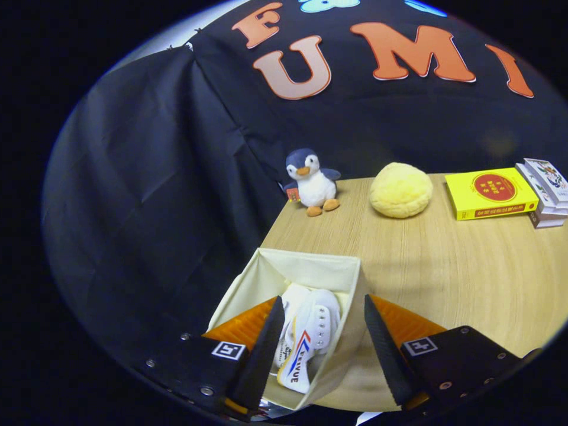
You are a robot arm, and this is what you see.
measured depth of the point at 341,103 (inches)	22
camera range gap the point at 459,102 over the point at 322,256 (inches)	3
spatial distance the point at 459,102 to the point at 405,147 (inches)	11
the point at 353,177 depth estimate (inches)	29
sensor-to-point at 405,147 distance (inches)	21
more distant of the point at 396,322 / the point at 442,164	point at 442,164
